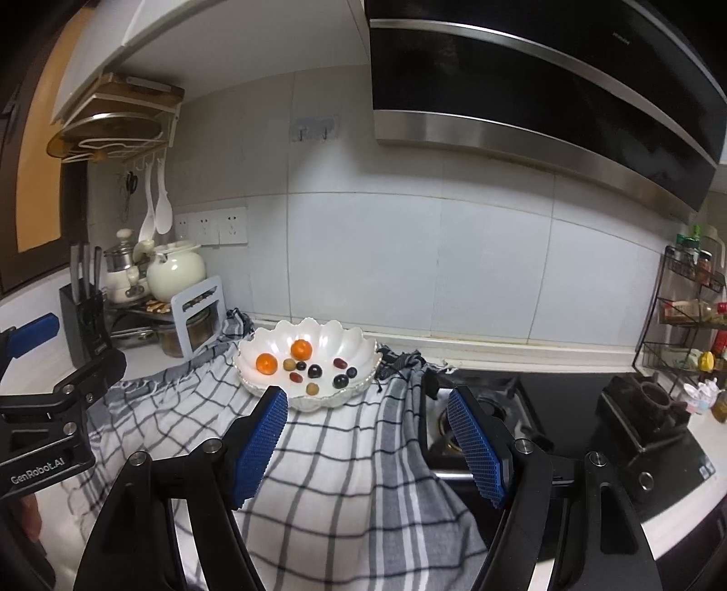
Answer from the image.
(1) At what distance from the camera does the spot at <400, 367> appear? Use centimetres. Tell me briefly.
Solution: 55.1 cm or so.
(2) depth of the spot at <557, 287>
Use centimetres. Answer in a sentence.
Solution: Its depth is about 54.8 cm.
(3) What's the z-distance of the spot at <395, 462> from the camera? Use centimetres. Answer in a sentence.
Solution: I'd estimate 34.7 cm.
